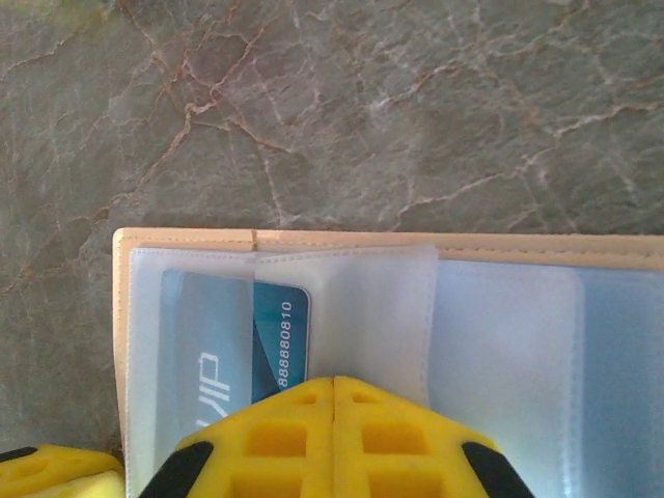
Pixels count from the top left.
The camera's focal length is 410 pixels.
Can you tell how far the tan card holder at pixel x=188, y=237 is from the camera in millimetres? Roughly is fine. Just the number. Answer: 128
Not the pixel distance, the real one: how far is the blue credit card at pixel x=281, y=332 from point x=510, y=240 in millimetres? Roughly is fine. Just the number. Answer: 58
I want to know how far point x=517, y=222 is from the tan card holder at pixel x=188, y=237. Use millimetres. Roughly is fine. Just the number. Answer: 96
Say the depth of point x=228, y=87. Use millimetres. Roughly is fine. Just the number. Answer: 121
Point x=510, y=240 is how far from the camera in millimetres? Roughly is fine. Just the number. Answer: 81
How far from the camera would you say the blue credit card at pixel x=281, y=332 is in millimetres? Roughly is fine. Just the number. Answer: 102
i need the depth for point x=420, y=243
Use millimetres. Roughly is fine. Just the number. Answer: 90
